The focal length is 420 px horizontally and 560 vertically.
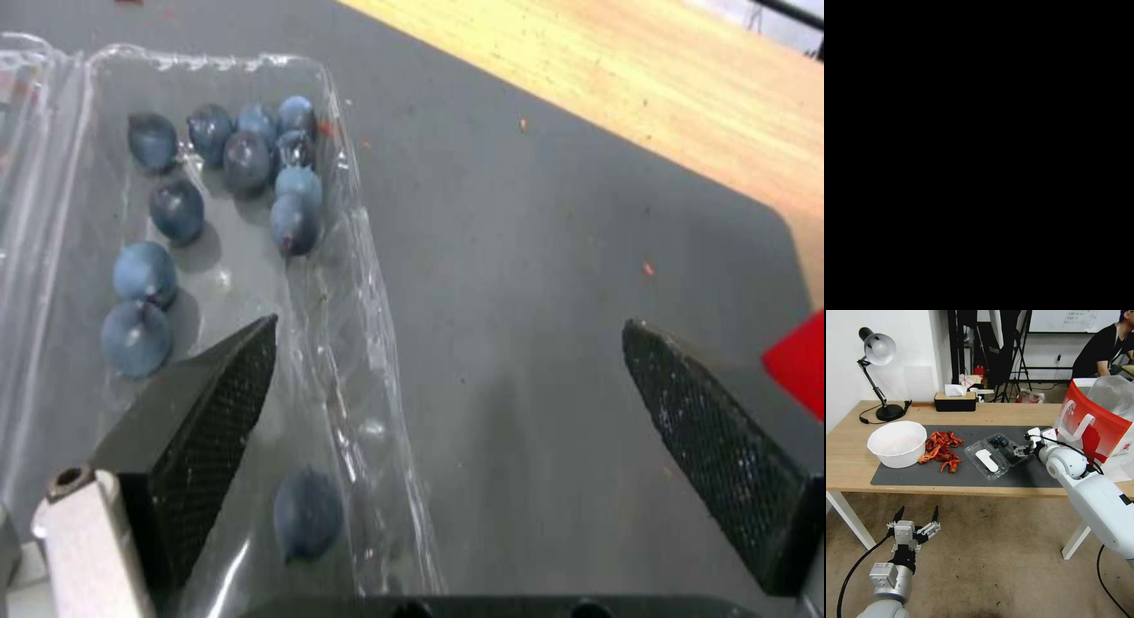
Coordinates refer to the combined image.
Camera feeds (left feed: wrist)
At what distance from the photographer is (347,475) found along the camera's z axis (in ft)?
0.47

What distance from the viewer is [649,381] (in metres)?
0.11

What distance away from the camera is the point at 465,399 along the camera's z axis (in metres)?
0.17

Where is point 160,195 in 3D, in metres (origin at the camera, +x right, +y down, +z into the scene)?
(-0.100, -0.034, 0.163)

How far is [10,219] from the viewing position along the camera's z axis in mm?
163

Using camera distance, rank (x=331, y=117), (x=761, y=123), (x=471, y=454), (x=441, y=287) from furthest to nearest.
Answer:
(x=761, y=123) → (x=331, y=117) → (x=441, y=287) → (x=471, y=454)

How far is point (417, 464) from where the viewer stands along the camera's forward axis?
0.15 m

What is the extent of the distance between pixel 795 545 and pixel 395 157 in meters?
0.20

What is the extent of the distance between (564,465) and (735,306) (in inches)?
5.48

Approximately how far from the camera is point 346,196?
0.668ft

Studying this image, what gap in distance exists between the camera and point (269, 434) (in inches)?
5.69

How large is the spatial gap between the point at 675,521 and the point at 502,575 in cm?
7.4

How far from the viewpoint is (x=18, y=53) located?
206 mm

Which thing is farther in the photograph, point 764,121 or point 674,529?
point 764,121

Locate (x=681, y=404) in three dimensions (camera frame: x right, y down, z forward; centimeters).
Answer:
(6.1, 1.6, 9.4)

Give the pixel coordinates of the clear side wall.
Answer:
[347,282]

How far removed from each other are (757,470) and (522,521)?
0.278 feet
